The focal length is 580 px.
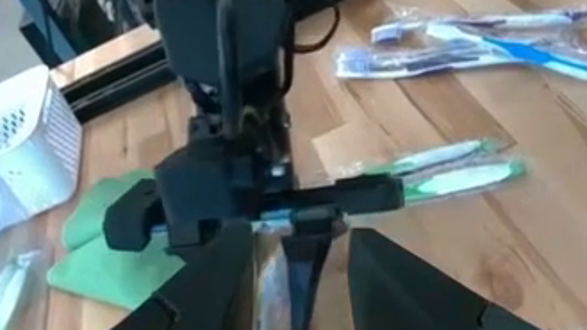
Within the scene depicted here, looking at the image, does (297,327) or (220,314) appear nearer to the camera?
(220,314)

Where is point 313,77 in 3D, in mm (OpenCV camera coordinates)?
(18, -86, 569)

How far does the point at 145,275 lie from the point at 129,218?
0.089 meters

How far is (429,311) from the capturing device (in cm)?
7.3

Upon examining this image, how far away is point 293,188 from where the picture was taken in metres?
0.353

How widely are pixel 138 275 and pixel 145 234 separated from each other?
0.295 ft

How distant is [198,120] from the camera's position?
1.132 feet

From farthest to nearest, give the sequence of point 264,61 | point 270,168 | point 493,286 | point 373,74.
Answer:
point 373,74 > point 493,286 > point 270,168 > point 264,61

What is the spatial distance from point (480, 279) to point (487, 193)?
0.068 meters

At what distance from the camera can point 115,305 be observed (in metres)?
0.440

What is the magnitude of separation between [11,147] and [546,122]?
438mm

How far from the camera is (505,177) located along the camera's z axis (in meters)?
0.404

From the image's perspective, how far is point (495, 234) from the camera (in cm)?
37.7

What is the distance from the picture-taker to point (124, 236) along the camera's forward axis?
0.355 m

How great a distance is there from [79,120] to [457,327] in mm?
654

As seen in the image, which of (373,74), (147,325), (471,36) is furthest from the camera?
(373,74)

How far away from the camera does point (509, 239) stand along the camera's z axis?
0.371 m

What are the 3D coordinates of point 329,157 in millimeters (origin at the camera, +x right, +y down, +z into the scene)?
(28, -6, 479)

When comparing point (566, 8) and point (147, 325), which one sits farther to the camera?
point (566, 8)

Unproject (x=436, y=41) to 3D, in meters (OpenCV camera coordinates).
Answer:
(0.126, -0.109, 0.523)

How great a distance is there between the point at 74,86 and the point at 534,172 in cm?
53.8

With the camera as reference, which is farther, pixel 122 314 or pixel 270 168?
pixel 122 314

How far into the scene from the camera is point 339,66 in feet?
1.805
